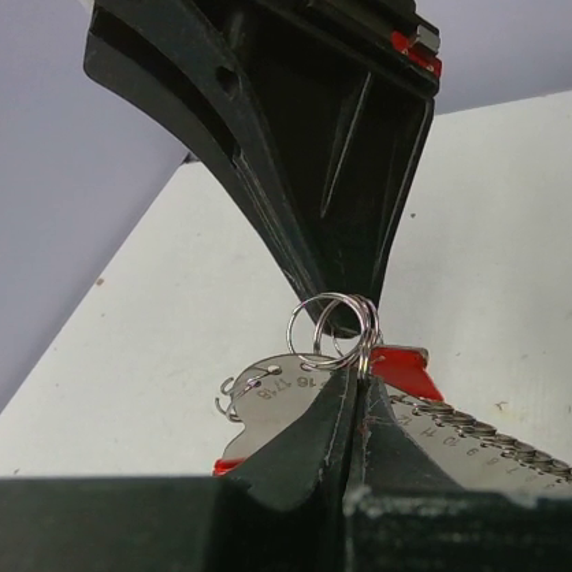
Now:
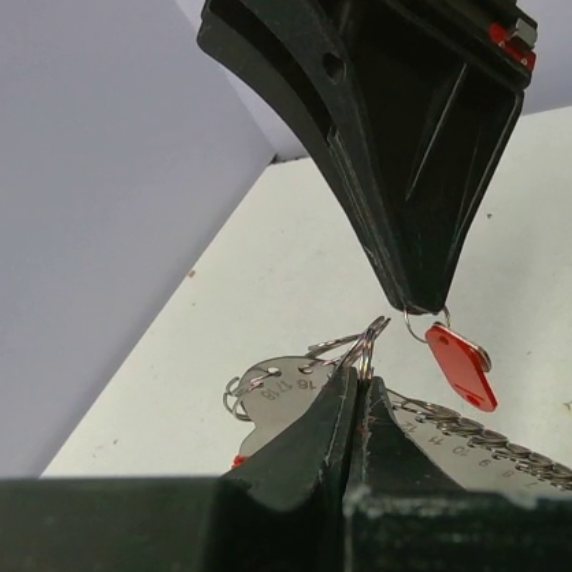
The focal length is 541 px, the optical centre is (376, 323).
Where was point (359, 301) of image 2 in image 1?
[284, 308]
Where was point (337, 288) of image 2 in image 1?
[259, 293]
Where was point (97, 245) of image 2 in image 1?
out of view
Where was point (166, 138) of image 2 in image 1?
[64, 136]
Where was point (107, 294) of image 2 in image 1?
[1, 308]
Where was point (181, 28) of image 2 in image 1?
[76, 15]
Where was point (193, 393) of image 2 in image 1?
[105, 412]
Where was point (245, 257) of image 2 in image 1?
[159, 263]
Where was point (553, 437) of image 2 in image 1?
hidden
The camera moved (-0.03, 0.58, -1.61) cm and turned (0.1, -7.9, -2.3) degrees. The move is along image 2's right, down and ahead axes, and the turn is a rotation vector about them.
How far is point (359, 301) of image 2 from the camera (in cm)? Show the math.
In image 1: (284, 308)
Lens distortion: small
With the camera's turn undone = (284, 308) rotated by (-0.1, 7.9, 2.3) degrees = (360, 307)
Parallax in y = 307 - 301 = 6 px, too small to triangulate
Estimated depth ≈ 59.1 cm
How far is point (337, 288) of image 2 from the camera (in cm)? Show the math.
In image 1: (259, 293)
Lens distortion: small
With the camera's turn undone = (259, 293) rotated by (-0.1, 7.9, 2.3) degrees = (337, 291)
Parallax in y = 291 - 288 = 3 px, too small to triangulate
Estimated depth ≈ 62.7 cm
